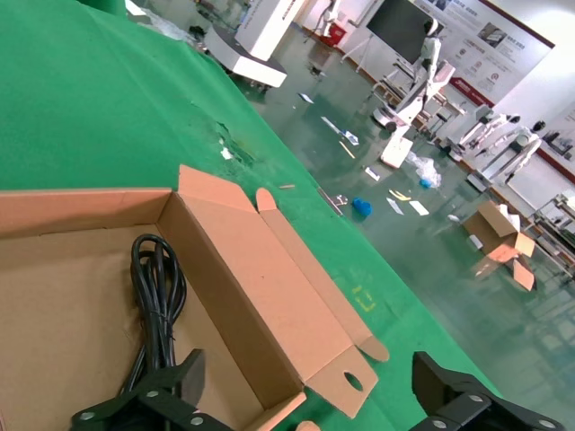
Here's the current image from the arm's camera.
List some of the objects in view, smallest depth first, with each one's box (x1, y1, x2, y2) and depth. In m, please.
- coiled black cable: [120, 234, 187, 394], 0.324 m
- open cardboard box: [0, 167, 388, 431], 0.329 m
- blue plastic cap: [352, 198, 373, 217], 2.598 m
- small cardboard box: [464, 201, 535, 263], 3.596 m
- clear plastic bag: [406, 152, 442, 189], 4.662 m
- white humanoid robot: [372, 20, 456, 168], 4.678 m
- white humanoid robot: [477, 120, 546, 184], 5.554 m
- white poster board: [413, 0, 554, 107], 5.991 m
- black display screen: [367, 0, 431, 64], 6.255 m
- red box: [320, 23, 347, 48], 6.826 m

